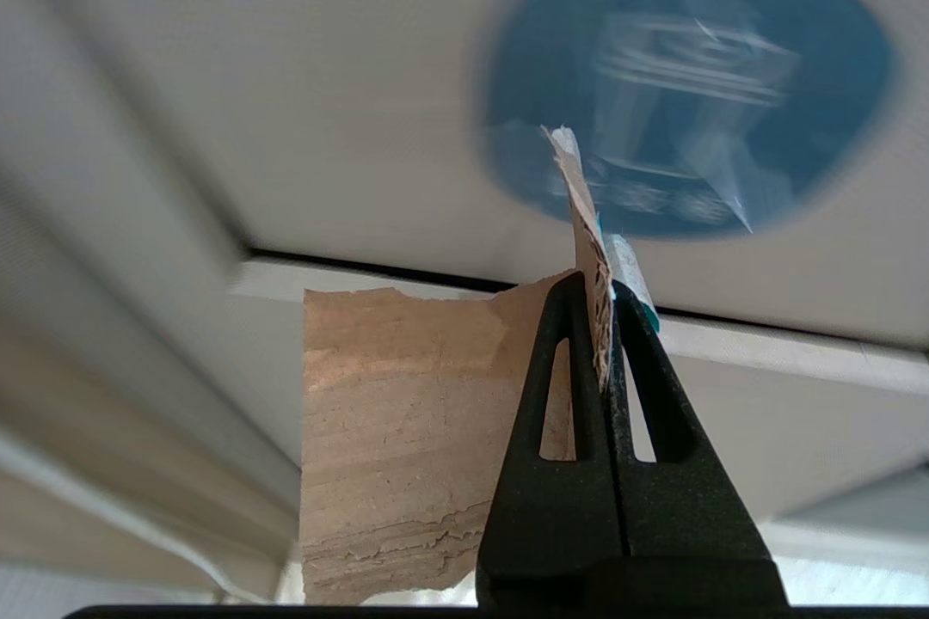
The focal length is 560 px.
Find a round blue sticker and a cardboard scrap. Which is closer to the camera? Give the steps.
Round blue sticker: pixel (715, 95), depth ≈ 13.4 cm
Cardboard scrap: pixel (416, 362), depth ≈ 16.1 cm
Compare the depths: 13.4 < 16.1
Answer: round blue sticker
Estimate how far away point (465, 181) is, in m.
0.17
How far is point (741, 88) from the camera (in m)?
0.13
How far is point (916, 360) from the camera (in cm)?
23.8
